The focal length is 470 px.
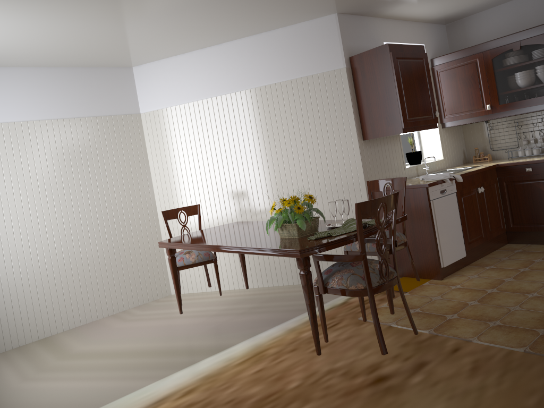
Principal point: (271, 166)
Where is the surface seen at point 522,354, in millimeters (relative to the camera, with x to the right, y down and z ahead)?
(1304, 980, 2445)

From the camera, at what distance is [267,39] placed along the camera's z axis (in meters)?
4.51

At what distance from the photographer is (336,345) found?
296cm

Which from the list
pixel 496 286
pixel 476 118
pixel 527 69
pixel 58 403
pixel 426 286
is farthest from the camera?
pixel 476 118

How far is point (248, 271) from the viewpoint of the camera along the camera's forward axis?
15.4 feet

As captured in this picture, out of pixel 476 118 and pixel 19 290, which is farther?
pixel 476 118

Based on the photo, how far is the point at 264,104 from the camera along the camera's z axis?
454 cm

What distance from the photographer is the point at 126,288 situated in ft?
15.4

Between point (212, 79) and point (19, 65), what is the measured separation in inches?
68.8

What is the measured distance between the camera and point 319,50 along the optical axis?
4.36 meters

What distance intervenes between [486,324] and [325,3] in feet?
8.94

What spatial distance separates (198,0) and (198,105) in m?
1.50

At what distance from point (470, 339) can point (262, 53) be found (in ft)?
9.96

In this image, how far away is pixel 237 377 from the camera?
2.73m

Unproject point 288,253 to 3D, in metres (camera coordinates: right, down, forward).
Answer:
(0.08, 0.43, 2.34)

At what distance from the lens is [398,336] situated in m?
2.94

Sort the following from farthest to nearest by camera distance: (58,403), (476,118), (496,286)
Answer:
(476,118), (496,286), (58,403)

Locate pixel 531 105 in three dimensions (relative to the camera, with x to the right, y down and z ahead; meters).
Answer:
(2.46, -0.58, 4.45)

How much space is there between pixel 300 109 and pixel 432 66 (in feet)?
5.83

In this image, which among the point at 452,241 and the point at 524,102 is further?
the point at 524,102

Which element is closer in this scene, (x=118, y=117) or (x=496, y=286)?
(x=496, y=286)

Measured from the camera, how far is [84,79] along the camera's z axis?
4651 millimetres

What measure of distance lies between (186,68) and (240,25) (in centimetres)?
90
